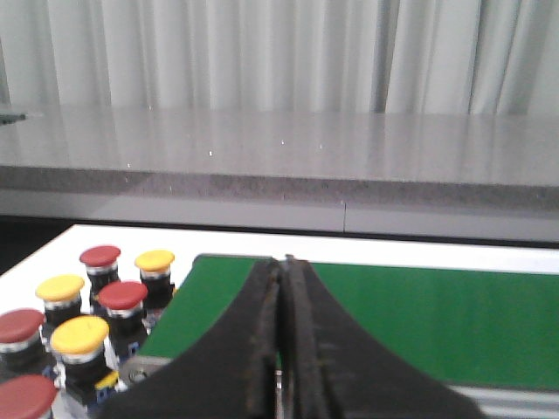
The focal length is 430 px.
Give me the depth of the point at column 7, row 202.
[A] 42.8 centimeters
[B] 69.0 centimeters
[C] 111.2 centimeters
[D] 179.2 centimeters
B
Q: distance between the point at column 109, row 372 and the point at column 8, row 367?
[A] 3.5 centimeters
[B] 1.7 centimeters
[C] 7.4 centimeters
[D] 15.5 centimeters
C
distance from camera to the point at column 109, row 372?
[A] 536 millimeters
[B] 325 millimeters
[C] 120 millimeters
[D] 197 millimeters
B
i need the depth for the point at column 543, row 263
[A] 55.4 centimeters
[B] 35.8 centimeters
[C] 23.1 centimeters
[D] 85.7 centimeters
A
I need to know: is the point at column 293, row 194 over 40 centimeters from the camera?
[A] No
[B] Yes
B
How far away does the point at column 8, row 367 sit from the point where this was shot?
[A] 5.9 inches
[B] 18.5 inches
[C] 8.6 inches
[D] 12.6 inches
D
